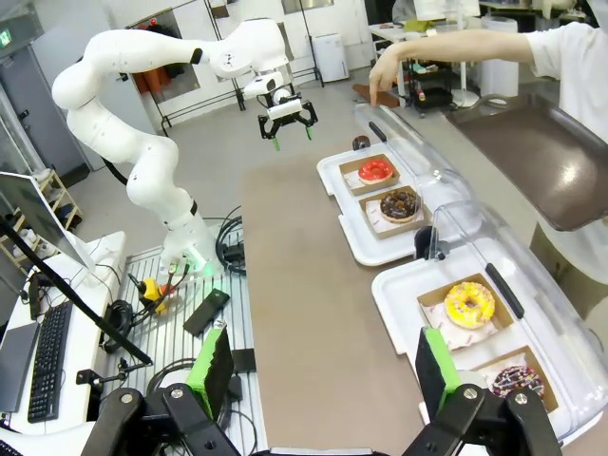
Camera distance of the point at column 446, row 69, in metres?
2.84 meters
Tell me the distance from the camera to the point at column 272, row 166. Measure in metres.
1.12 meters
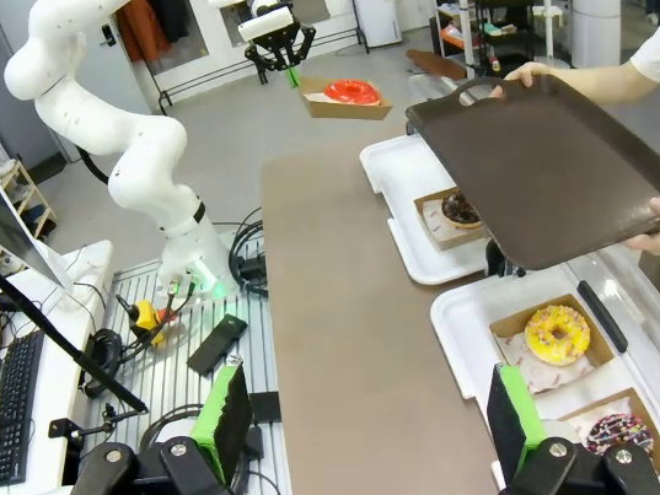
Camera distance of the point at column 404, row 490, in metres?
0.50 meters
Tell me the distance from the camera to the point at column 39, row 337. Measure in metres.
0.98 meters
